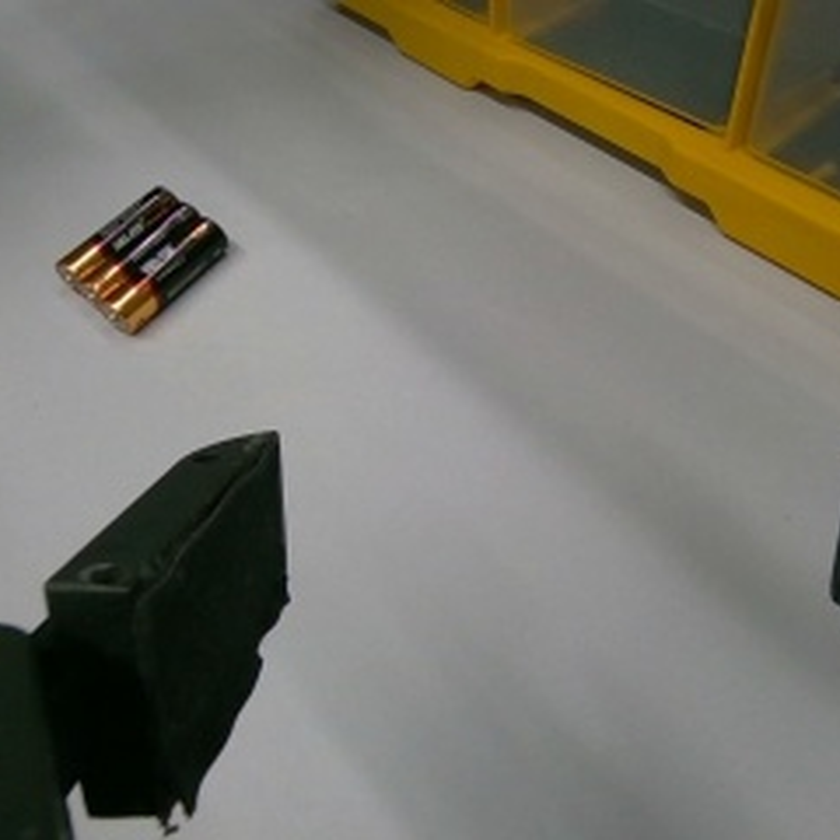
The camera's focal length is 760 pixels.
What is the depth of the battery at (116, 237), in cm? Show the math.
True size ~ 4.9 cm
Edges: (70, 284), (164, 190)
Size in the image = sqrt((164 - 70)**2 + (284 - 190)**2) = 133 px
Depth = focal length * true size / size in the image = 760 * 4.9 / 133 = 28.0 cm
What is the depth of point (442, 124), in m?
0.324
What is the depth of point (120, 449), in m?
0.227
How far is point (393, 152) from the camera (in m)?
0.313
